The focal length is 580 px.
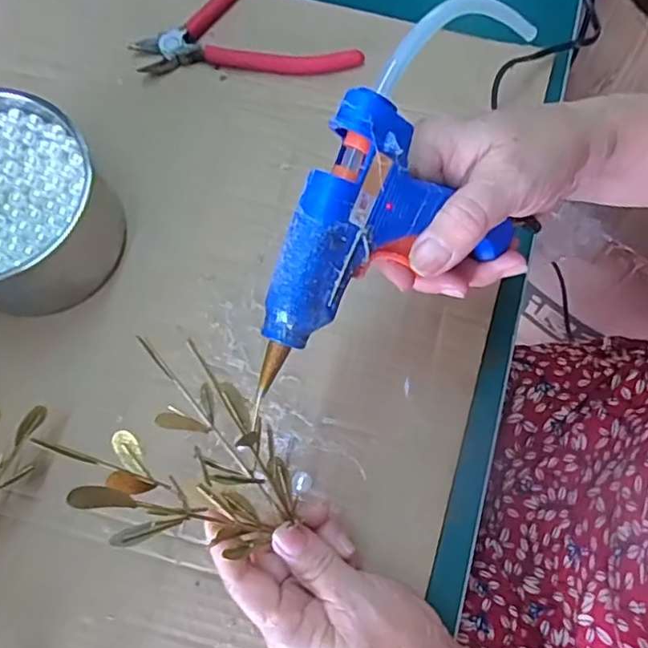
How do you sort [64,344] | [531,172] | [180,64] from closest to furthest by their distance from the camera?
[531,172]
[64,344]
[180,64]

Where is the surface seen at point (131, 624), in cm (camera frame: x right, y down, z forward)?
(-10.9, 17.3, 32.8)

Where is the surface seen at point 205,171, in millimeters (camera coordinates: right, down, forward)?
(-79, -103, 429)

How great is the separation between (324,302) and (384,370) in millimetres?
140

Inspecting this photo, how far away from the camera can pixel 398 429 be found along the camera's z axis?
35.2 cm

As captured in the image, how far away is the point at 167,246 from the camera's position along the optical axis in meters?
0.41

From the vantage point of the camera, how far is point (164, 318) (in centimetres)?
39.1

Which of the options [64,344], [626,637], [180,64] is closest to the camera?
[626,637]

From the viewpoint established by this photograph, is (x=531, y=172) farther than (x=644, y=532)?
No

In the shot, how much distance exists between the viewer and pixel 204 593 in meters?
0.33

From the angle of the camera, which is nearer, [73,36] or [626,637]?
[626,637]

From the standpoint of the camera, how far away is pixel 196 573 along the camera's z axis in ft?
1.10

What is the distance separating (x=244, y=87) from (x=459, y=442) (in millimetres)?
297

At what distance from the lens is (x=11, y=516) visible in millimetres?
358

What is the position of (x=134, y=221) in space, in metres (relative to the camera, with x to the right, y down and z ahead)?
(-0.125, -0.066, 0.417)

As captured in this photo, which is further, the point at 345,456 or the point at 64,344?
the point at 64,344

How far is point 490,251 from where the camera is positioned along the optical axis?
0.28 m

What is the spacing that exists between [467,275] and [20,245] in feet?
0.88

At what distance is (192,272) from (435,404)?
0.599ft

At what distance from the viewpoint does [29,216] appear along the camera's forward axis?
1.262ft

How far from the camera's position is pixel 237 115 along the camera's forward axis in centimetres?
44.3

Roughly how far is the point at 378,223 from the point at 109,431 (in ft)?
0.74

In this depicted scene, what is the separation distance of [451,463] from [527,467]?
14.5cm
